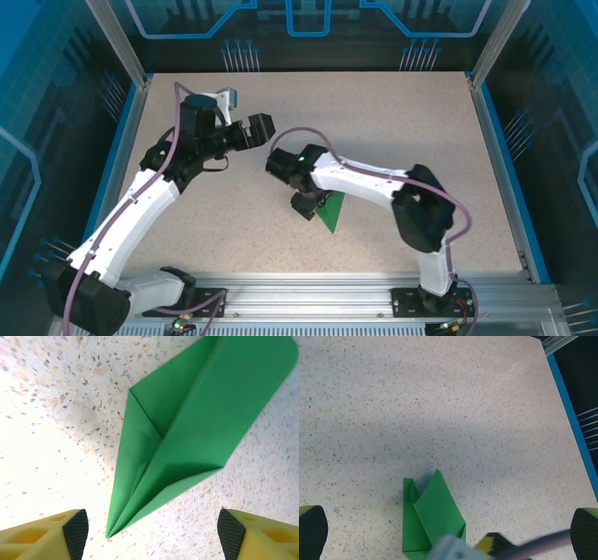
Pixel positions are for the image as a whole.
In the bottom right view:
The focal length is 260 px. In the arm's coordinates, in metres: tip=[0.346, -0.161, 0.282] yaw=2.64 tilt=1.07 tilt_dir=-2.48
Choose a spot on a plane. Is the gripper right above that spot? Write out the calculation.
Plane: pixel (431, 515)
Spot straight below the gripper: (313, 541)
Offset right in the picture ≈ 0.141 m
Offset up in the picture ≈ 0.038 m
Picture right, in the arm's axes = (cos(yaw), sin(yaw)) = (cos(2.64), sin(2.64)) = (-0.877, 0.481)
Picture up, in the arm's axes = (-sin(yaw), cos(yaw)) = (-0.481, -0.877)
Move = offset right × picture right + offset up × picture up = 0.141 × (-0.877, 0.481) + 0.038 × (-0.481, -0.877) = (-0.142, 0.034) m
Goal = tip + move = (0.346, -0.161) + (-0.142, 0.034) = (0.204, -0.127) m
Distance to move = √((-0.142)² + 0.034²) = 0.146 m
Lined up (within 0.02 m)? 0.146 ≥ 0.02, so no
